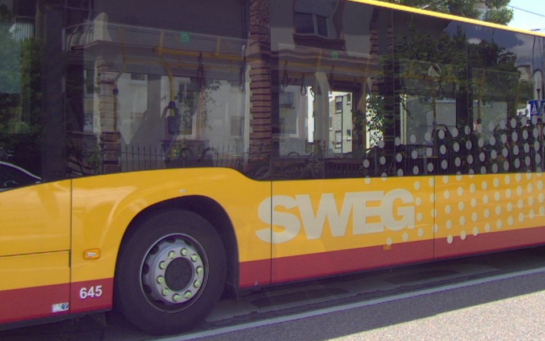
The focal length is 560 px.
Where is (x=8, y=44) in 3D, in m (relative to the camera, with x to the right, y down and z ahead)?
(-1.79, -0.82, 3.62)

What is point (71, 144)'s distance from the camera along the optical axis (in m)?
3.87

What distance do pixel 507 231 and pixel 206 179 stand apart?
4101mm

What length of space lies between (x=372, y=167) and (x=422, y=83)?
15.0 feet

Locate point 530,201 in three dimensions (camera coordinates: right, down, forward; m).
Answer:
(3.11, 0.36, 7.11)

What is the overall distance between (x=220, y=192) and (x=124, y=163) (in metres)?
0.86

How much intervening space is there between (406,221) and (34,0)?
4011 millimetres

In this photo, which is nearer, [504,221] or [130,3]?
[130,3]

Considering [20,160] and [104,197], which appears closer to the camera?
[20,160]

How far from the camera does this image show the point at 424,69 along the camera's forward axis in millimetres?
8720

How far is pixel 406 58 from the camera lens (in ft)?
22.8

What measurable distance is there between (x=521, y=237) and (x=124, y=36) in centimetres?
515

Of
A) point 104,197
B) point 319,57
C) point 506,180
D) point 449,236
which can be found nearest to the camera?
point 104,197

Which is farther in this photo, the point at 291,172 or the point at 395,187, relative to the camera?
the point at 395,187

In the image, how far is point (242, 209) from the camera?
465 centimetres

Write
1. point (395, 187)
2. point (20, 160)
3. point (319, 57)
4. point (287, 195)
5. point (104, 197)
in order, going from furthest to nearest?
1. point (319, 57)
2. point (395, 187)
3. point (287, 195)
4. point (104, 197)
5. point (20, 160)

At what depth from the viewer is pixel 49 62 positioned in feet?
12.0

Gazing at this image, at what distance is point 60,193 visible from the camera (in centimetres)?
376

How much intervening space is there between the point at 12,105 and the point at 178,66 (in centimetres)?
280

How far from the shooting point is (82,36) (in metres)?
5.75

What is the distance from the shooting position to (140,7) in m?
4.15

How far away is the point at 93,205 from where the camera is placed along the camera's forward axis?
3.90m

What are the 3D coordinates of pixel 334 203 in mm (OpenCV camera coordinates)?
(560, 290, 5255)
